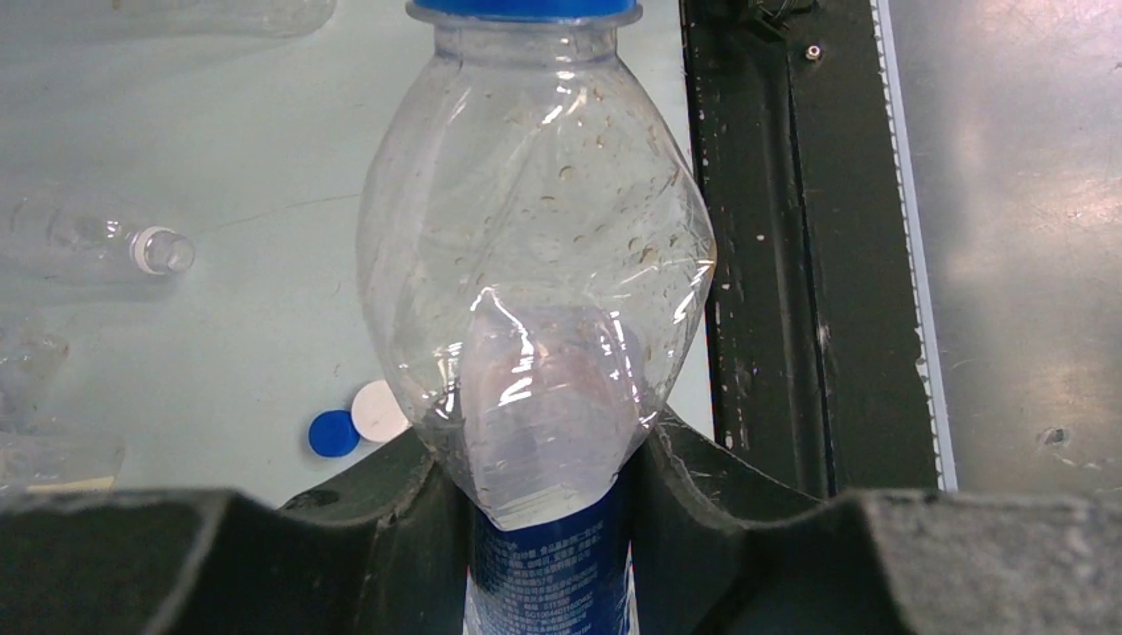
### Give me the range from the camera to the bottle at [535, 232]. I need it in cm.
8.1cm from the camera.

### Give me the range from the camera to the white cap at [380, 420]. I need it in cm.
35.9cm from the camera.

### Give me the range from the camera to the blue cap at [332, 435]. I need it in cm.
36.2cm from the camera.

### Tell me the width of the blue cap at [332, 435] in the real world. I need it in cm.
Somewhere near 3.2cm.

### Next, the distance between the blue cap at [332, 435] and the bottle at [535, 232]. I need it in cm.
The distance is about 32.8cm.

